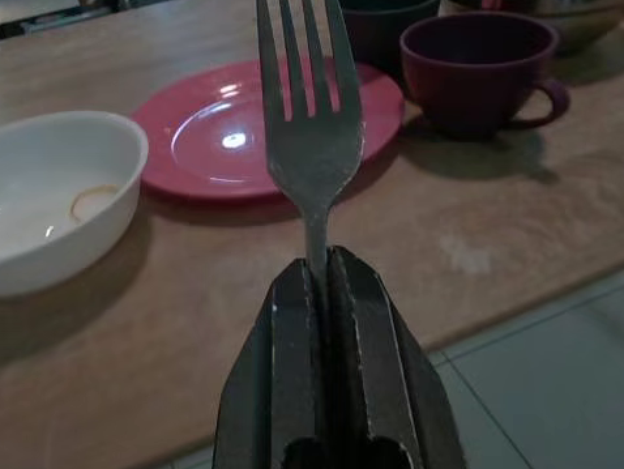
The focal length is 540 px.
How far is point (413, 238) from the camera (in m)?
0.278
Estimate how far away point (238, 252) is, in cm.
28.2
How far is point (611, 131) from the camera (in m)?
0.332
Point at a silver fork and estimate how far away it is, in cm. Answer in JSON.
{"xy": [315, 152], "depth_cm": 12.2}
